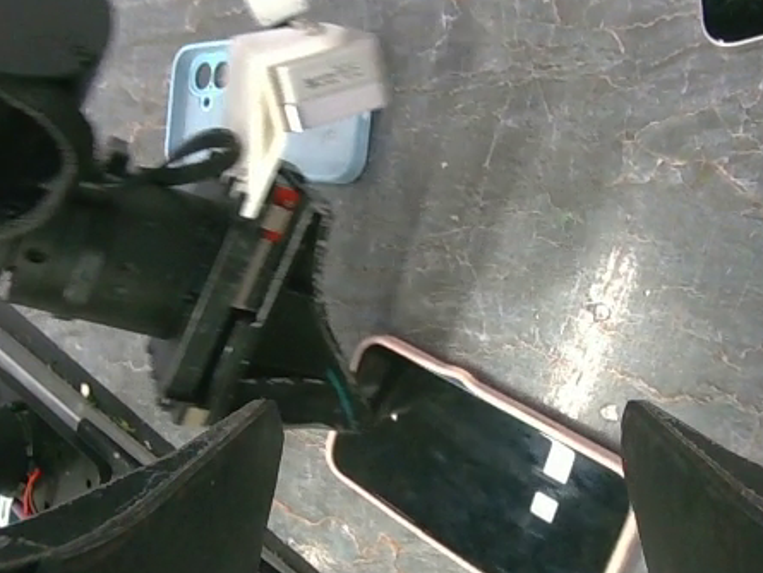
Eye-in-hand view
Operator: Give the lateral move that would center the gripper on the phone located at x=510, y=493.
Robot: Right: 24 millimetres.
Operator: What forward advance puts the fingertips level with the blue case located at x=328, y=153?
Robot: About 214 millimetres.
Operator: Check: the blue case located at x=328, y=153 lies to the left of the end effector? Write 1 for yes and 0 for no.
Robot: 1
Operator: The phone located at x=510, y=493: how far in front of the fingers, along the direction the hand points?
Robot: About 50 millimetres.
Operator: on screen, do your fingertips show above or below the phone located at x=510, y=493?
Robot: Above.
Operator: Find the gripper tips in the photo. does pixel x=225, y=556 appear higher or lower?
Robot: Lower.
